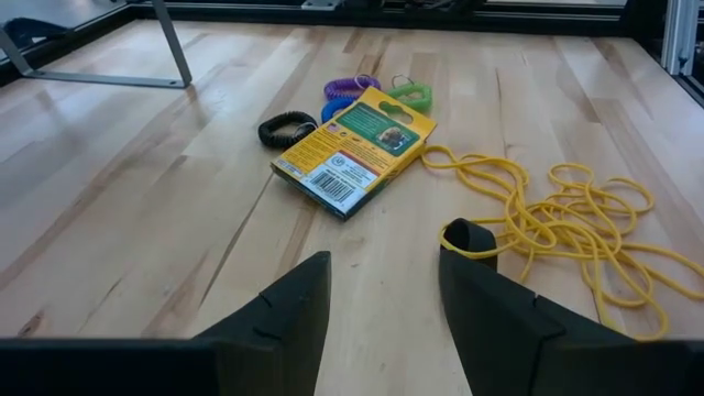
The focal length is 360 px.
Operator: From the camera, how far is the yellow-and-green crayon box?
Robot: approximately 264 mm
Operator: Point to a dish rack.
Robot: dish rack not visible
